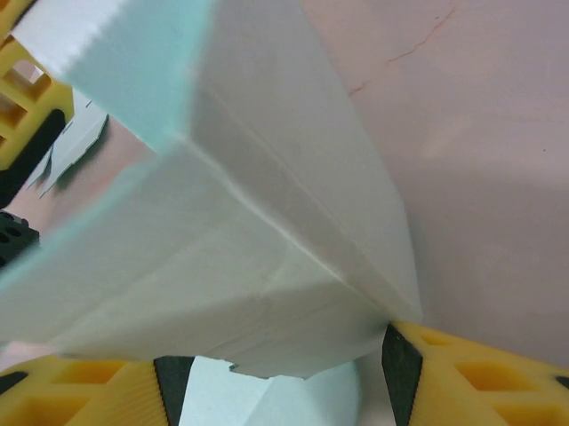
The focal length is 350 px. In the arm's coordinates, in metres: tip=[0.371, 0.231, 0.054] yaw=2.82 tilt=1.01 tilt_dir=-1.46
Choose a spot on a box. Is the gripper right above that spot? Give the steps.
Box: at (249, 249)
Spot straight below the gripper: (287, 337)
Error right in the picture ~ 0.020 m (measured parallel to the ground, though from here the point appears left of the landing spot)
Error up in the picture ~ 0.011 m
Picture right, in the arm's axes = (cos(yaw), sin(yaw)) = (cos(2.82), sin(2.82)) = (-0.949, 0.316)
Picture up, in the arm's axes = (-sin(yaw), cos(yaw)) = (-0.316, -0.949)
Move = error right * picture right + error up * picture up = 0.020 * (-0.949, 0.316) + 0.011 * (-0.316, -0.949) = (-0.022, -0.004) m
Target = tip + move = (0.371, 0.231) + (-0.022, -0.004) = (0.349, 0.227) m
Distance to move = sqrt((-0.022)**2 + (-0.004)**2) = 0.022 m
Lined up (within 0.02 m)? 0.022 >= 0.02, so no
